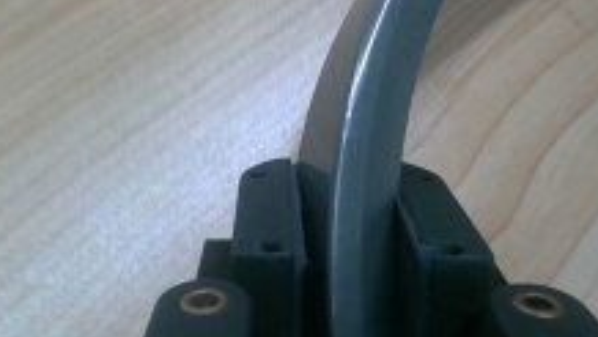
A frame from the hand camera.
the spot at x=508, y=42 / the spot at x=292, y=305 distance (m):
0.11
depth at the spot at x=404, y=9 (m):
0.09
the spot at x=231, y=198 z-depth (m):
0.13
